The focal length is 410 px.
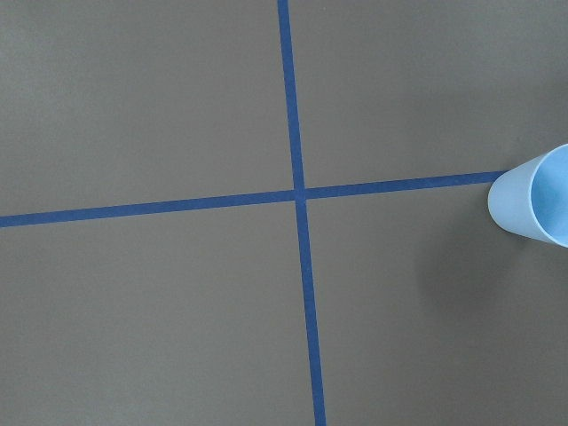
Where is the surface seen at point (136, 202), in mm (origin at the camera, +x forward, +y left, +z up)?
(382, 137, 11)

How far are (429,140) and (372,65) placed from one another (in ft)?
0.290

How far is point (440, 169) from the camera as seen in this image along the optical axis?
38.1 centimetres

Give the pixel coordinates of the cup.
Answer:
[537, 206]

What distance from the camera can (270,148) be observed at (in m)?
0.382

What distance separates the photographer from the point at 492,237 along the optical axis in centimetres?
38.0

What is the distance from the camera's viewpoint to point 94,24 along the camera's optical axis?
1.269 ft

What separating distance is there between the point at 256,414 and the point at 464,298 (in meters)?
0.219

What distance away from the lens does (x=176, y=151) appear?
1.255 ft

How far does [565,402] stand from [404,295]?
0.179 m

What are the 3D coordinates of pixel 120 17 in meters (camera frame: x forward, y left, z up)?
(0.387, 0.154, 0.186)

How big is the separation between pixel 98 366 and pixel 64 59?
0.288 meters

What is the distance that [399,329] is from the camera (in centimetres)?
37.8

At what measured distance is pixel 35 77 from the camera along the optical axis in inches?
15.18

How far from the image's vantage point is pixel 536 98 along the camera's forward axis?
1.258 ft
